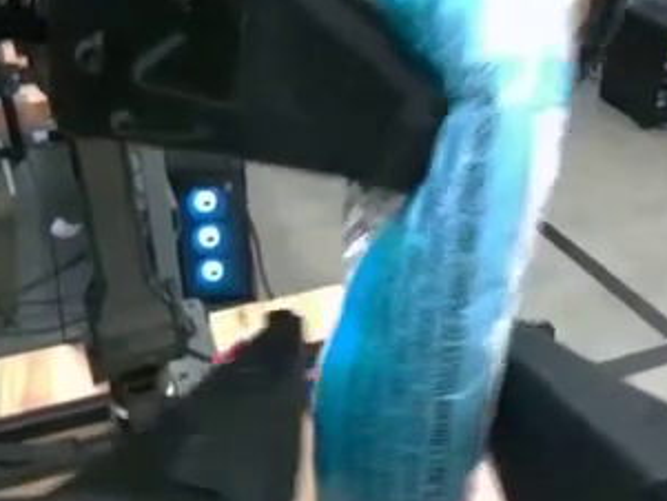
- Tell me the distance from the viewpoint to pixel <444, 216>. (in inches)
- 3.1in.
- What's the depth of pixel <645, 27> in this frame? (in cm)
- 323.6cm.
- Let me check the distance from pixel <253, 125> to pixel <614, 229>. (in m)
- 2.683m.
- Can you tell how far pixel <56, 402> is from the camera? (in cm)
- 72.7cm.
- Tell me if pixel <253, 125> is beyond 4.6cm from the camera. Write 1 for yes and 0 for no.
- 1
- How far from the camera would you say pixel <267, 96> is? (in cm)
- 10.1cm.
